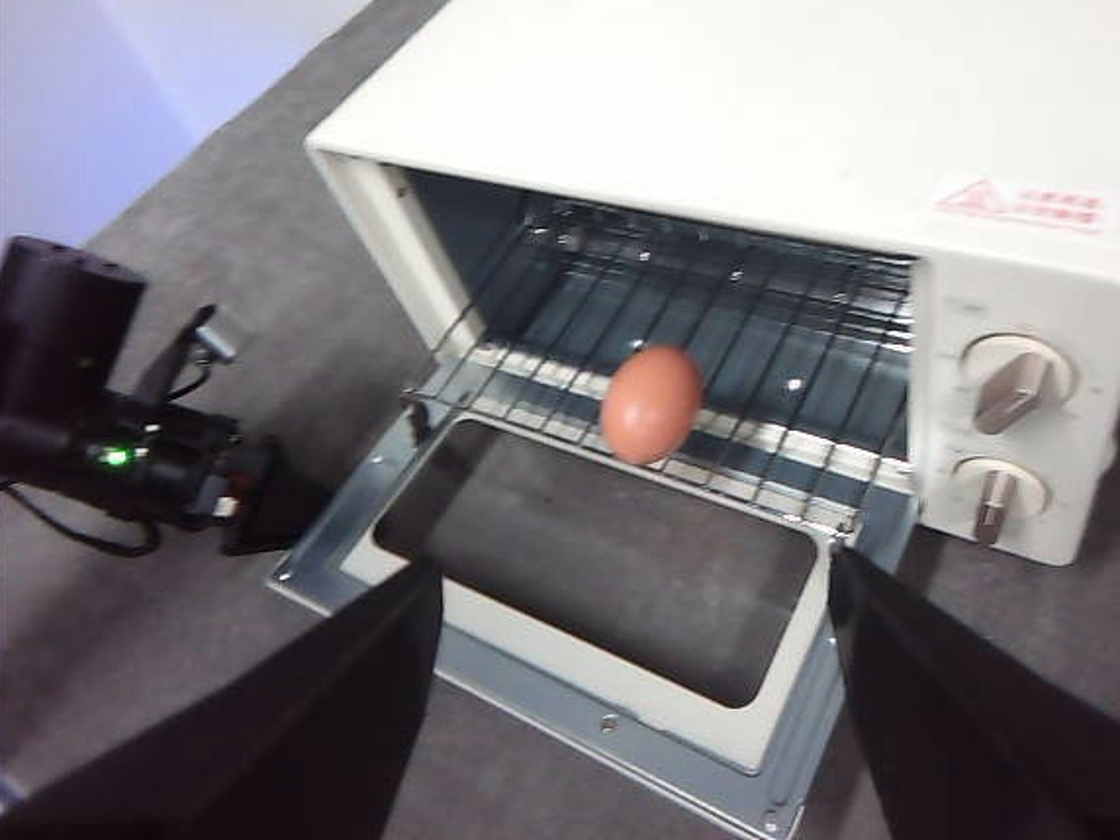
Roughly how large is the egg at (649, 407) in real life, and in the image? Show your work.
Real size ≈ 5.8 cm
Endpoints: (630, 460), (672, 346)
Size in the image = sqrt((672 - 630)^2 + (460 - 346)^2) = 121 px
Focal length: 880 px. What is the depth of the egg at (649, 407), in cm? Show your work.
Distance from the camera = focal length * real size / size in the image = 880 * 5.8 / 121 = 42.2 cm
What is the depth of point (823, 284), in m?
0.51
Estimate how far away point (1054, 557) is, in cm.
38.0
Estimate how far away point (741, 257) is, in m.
0.53
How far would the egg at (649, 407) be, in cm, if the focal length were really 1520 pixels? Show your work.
Distance from the camera = focal length * real size / size in the image = 1520 * 5.8 / 121 = 72.9 cm
